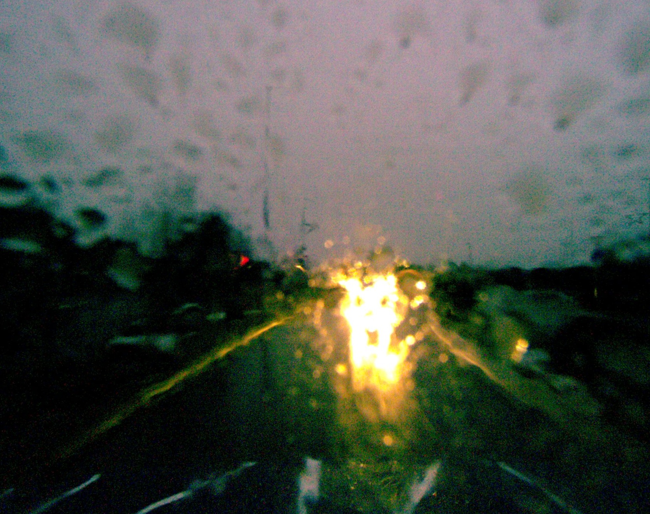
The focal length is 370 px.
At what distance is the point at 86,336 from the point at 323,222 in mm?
20629

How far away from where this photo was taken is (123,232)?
9.25 m

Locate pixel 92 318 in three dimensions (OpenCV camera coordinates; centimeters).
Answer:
(-1029, 270, 1573)

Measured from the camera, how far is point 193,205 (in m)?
10.3

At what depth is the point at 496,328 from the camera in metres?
9.64

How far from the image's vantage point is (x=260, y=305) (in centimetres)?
1547

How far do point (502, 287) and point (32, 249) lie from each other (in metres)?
43.5

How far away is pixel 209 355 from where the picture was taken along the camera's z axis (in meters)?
6.93

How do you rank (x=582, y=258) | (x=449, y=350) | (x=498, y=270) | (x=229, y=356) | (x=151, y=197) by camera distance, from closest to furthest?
(x=229, y=356)
(x=449, y=350)
(x=151, y=197)
(x=582, y=258)
(x=498, y=270)

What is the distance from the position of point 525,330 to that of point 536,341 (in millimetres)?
1278

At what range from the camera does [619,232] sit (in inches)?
806

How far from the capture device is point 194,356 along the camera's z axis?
270 inches

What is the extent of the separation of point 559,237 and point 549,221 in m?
1.12

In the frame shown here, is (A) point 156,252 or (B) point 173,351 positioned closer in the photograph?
(B) point 173,351

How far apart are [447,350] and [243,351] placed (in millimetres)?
4420

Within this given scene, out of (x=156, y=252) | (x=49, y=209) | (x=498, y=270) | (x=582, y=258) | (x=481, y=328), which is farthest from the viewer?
(x=498, y=270)

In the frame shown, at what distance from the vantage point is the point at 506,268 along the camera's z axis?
2109 inches

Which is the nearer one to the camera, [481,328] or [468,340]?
[468,340]

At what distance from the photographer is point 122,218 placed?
995 cm

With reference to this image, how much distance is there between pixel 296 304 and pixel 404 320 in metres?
5.83

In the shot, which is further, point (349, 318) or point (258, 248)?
point (258, 248)

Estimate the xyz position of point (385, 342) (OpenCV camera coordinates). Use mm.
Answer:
(1478, 2098, 8898)

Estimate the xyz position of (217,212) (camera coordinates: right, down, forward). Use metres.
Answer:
(-8.73, -3.52, 29.62)
